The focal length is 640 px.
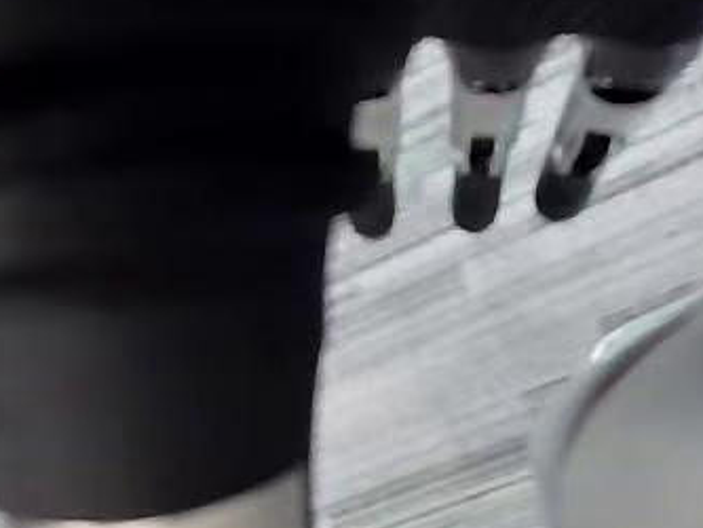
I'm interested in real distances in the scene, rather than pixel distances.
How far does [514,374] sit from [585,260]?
0.124 meters

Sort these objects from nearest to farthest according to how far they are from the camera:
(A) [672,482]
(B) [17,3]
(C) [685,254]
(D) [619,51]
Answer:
1. (B) [17,3]
2. (A) [672,482]
3. (D) [619,51]
4. (C) [685,254]

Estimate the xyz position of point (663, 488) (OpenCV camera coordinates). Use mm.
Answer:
(38, 27, 73)

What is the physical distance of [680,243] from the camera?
572mm

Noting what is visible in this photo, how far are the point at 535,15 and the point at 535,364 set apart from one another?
0.531 metres

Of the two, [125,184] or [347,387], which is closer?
[125,184]

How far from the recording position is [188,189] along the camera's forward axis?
4.6 centimetres

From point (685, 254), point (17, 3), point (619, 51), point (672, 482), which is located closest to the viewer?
point (17, 3)

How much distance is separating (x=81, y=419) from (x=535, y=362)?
566 mm

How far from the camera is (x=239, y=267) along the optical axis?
49 millimetres

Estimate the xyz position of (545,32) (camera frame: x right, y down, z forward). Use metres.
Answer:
(0.025, -0.029, 0.086)

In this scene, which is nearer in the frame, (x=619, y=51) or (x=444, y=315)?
(x=619, y=51)

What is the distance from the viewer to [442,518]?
0.571 m

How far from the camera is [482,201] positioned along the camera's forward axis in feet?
0.625

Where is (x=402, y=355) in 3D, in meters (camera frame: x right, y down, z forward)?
(0.050, 0.090, 0.623)

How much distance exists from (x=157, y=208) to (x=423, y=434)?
58.1cm

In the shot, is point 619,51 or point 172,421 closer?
point 172,421

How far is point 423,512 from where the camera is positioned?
1.892ft

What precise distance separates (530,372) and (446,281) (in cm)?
12.1

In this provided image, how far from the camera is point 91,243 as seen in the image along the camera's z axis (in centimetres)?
4.4

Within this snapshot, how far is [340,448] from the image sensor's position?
0.618m

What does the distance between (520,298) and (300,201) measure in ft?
1.859

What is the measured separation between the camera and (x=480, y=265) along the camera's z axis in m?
0.617
